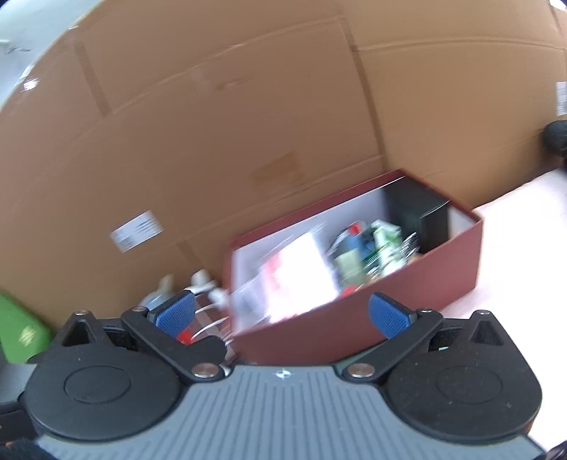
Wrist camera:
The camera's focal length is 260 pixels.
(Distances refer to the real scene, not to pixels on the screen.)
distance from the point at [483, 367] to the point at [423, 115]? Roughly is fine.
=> That's roughly 15 in.
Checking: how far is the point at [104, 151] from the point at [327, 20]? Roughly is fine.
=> Somewhere around 14 in.
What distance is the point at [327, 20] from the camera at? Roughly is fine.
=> It's roughly 10 in from the lens.
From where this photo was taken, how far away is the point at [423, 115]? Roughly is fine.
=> 13 in, roughly.
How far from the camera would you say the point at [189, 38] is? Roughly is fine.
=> Close to 10 in.
